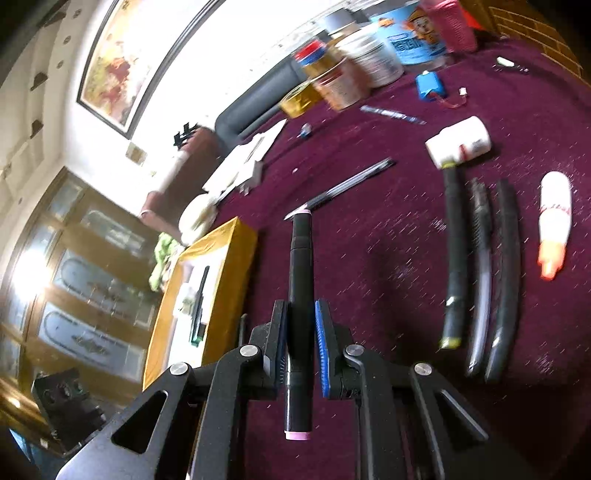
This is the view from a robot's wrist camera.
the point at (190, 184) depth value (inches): 56.1
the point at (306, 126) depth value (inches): 15.3
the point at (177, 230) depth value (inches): 51.7
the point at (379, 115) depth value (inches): 10.5
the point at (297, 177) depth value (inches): 13.0
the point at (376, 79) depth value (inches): 11.5
